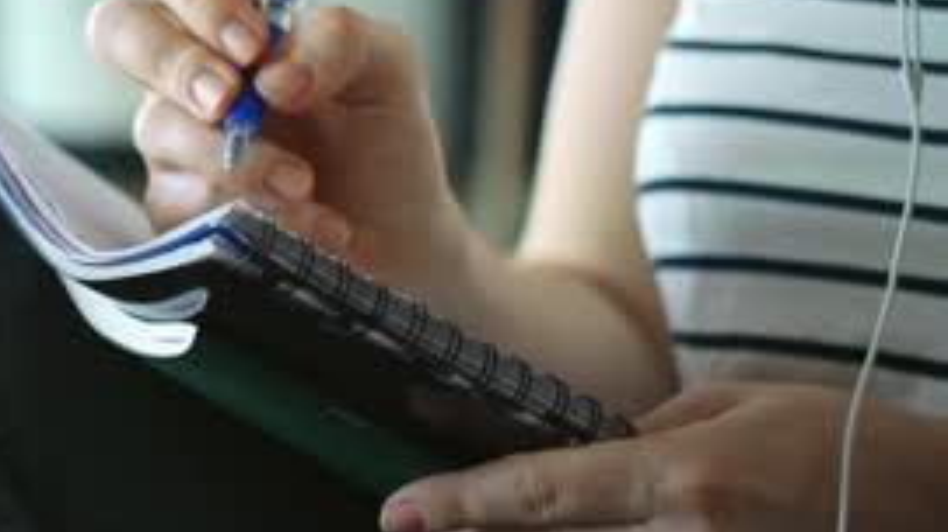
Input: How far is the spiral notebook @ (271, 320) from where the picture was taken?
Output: 103.9 cm, roughly.
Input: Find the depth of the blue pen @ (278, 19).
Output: Its depth is about 125.6 cm.
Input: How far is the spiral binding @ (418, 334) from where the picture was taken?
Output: About 103.5 cm.
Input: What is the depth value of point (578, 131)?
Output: Around 137.9 cm.
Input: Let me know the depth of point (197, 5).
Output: Its depth is about 121.4 cm.
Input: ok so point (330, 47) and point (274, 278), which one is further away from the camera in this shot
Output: Point (330, 47) is further.
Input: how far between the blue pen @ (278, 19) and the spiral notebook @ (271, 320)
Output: They're about 23.6 cm apart.
